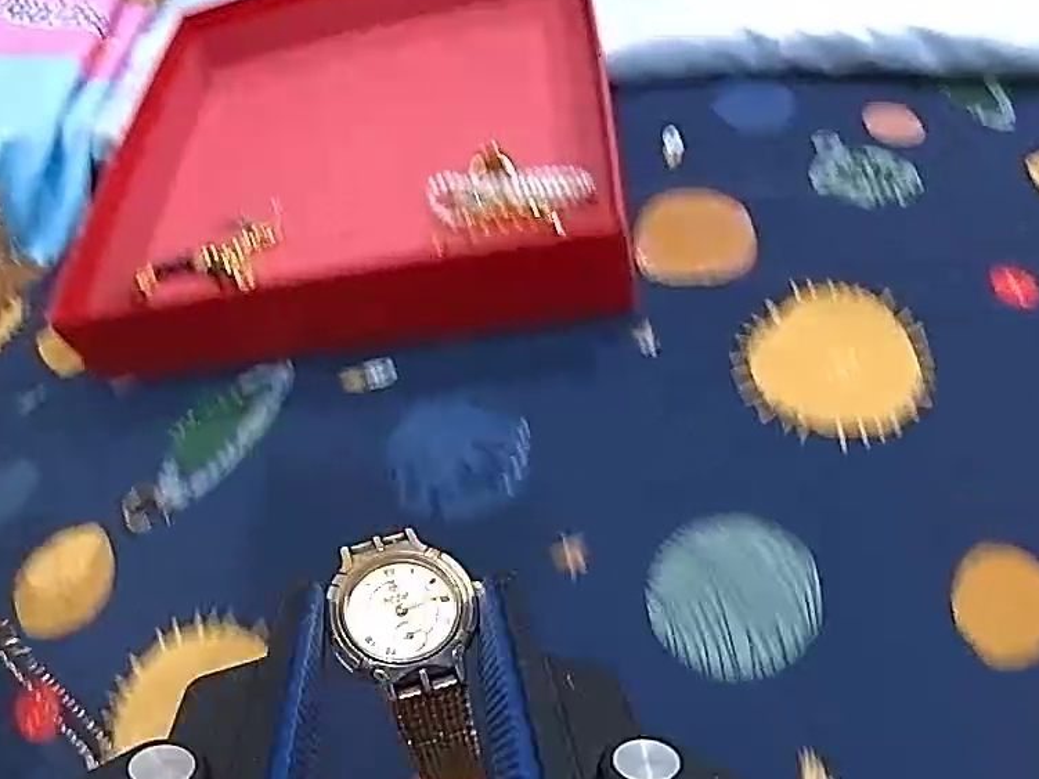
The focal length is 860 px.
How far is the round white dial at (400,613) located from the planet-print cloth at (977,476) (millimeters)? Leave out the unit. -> 200
